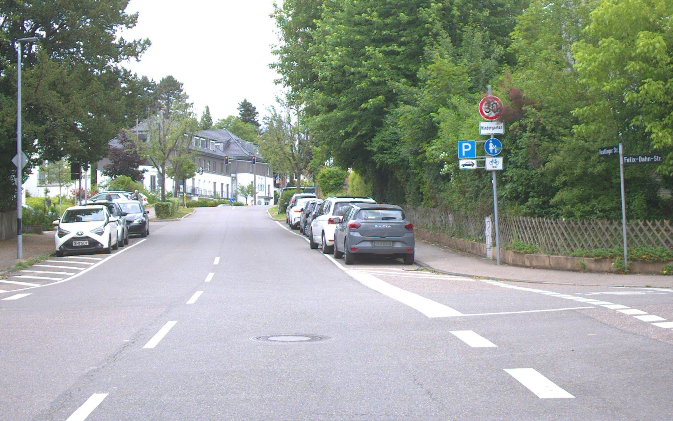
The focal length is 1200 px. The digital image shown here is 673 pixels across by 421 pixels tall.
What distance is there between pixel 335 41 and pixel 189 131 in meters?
26.1

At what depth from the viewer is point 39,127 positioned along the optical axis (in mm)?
38176

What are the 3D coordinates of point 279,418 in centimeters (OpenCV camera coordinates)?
(-37, 143, 814)

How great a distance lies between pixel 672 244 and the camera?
2494 centimetres

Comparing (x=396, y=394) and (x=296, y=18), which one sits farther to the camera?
(x=296, y=18)

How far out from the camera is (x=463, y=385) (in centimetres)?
950

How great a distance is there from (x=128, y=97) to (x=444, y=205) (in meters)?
11.5

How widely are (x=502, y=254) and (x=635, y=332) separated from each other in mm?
17538

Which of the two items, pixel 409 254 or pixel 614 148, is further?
pixel 409 254

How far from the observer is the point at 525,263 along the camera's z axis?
28.1m

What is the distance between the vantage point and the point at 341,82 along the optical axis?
49.2 meters

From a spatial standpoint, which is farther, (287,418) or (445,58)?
(445,58)

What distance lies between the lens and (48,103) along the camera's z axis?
3833 cm

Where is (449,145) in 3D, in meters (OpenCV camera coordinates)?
(3.17, -1.65, 33.09)

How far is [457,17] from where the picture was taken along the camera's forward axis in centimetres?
4489

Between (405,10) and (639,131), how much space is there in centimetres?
1991

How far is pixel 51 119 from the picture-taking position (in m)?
40.2

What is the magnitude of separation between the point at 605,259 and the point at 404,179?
2305 cm

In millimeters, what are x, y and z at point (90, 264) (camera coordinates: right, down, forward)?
(-6369, 1498, 31412)

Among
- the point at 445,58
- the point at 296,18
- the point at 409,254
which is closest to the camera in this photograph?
the point at 409,254

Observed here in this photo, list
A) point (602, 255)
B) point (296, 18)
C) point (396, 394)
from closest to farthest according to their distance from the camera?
1. point (396, 394)
2. point (602, 255)
3. point (296, 18)

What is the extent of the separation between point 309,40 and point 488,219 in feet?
63.8

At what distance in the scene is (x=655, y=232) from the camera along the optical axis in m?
24.7
